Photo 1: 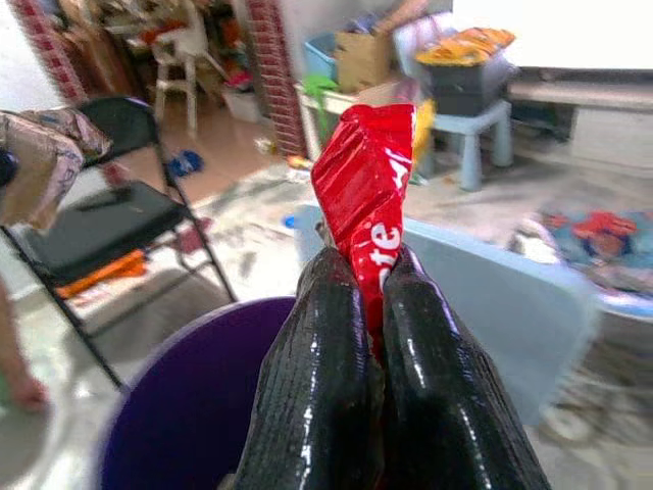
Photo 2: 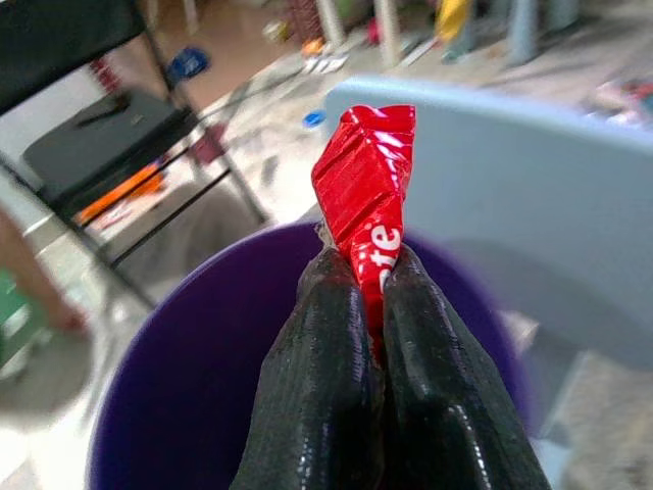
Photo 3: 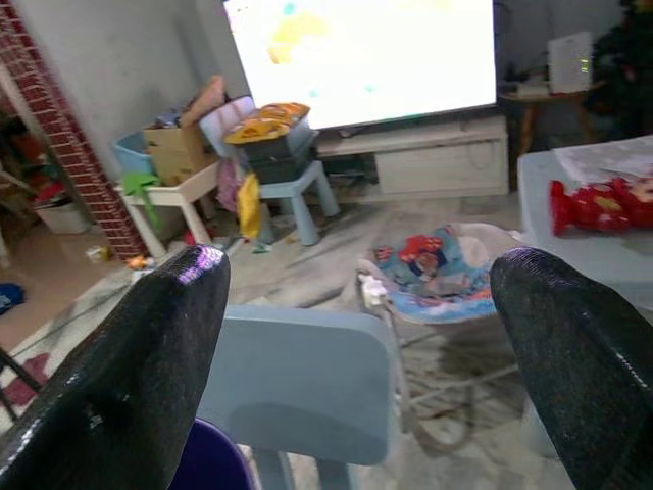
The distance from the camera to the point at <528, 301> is 0.086 m.
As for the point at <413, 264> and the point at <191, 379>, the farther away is the point at <413, 264>.
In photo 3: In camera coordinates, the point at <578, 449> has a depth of 0.073 m.
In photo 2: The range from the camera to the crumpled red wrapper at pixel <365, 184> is 0.092 m.
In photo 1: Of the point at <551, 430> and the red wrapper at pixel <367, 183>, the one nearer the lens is the red wrapper at pixel <367, 183>.
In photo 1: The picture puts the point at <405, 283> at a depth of 0.072 m.
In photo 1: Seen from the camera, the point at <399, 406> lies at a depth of 0.060 m.
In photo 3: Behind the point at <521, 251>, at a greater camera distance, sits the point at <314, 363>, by 0.346 m.
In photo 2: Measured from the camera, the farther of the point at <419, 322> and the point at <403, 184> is the point at <403, 184>.
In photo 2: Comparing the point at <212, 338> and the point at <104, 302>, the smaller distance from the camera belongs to the point at <212, 338>.
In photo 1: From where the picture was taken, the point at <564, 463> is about 0.840 m away.
